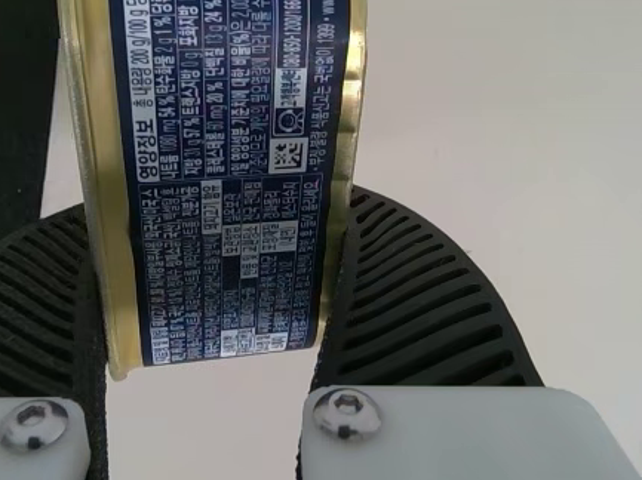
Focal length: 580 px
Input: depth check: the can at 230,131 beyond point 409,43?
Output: no
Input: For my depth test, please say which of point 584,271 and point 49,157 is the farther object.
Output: point 584,271
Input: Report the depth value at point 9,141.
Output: 209 millimetres
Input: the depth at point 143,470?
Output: 231 millimetres
